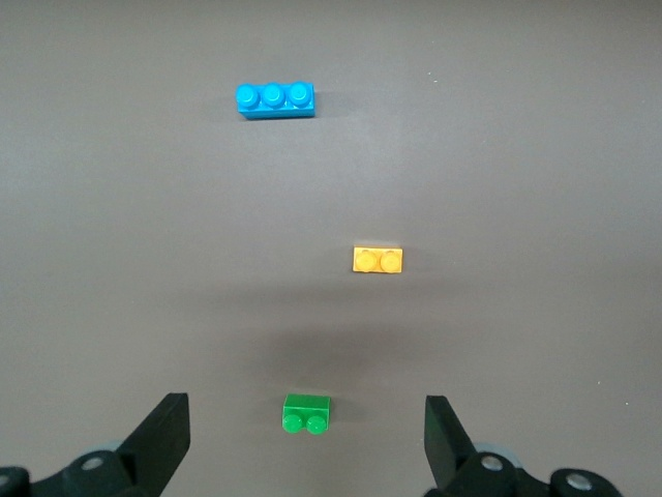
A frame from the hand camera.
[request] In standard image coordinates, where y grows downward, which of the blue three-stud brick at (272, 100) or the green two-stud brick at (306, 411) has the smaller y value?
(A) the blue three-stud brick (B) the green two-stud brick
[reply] (A) the blue three-stud brick
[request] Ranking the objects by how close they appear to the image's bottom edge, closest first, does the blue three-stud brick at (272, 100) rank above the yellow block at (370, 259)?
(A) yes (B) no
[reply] (B) no
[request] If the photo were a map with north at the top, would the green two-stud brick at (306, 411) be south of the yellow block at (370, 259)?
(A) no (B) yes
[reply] (B) yes
